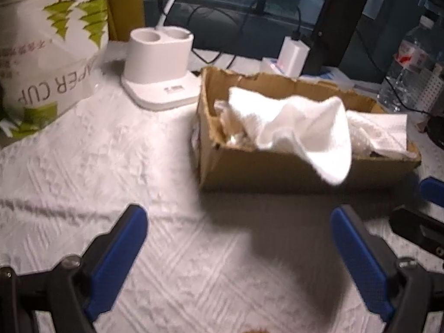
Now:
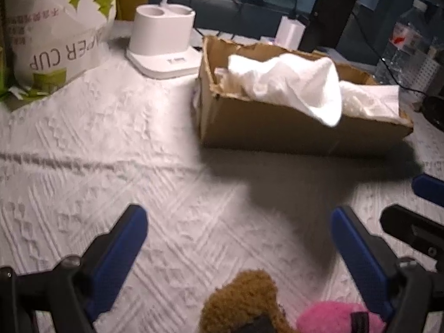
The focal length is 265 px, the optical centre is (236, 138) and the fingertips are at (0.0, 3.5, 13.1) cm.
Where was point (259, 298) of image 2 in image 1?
out of view
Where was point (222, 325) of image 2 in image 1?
out of view
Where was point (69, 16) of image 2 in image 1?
[57, 46]
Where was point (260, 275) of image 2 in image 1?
out of view
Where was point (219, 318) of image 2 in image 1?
out of view
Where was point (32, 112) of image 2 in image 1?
[23, 149]
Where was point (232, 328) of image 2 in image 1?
out of view
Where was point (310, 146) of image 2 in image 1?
[315, 186]
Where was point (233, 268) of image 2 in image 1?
[234, 323]
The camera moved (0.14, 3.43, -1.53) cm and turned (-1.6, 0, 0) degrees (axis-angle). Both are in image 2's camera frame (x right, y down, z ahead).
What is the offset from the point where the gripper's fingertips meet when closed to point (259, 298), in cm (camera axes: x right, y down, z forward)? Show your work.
Match in image 1: out of view, so can't triangulate
Depth ≈ 13.2 cm
Right of the camera ≈ 1.3 cm
Down from the camera ≈ 9.2 cm
Offset = (right, down, depth) − fingertips = (1.3, 9.2, 13.2) − (0.0, 3.5, 13.1) = (1.3, 5.7, 0.1) cm
Between the fingers? no
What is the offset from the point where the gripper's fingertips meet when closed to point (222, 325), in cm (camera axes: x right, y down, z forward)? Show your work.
Match in image 1: out of view, so can't triangulate
Depth ≈ 11.6 cm
Right of the camera ≈ -0.8 cm
Down from the camera ≈ 10.0 cm
Offset = (right, down, depth) − fingertips = (-0.8, 10.0, 11.6) − (0.0, 3.5, 13.1) = (-0.8, 6.5, -1.5) cm
Between the fingers? no
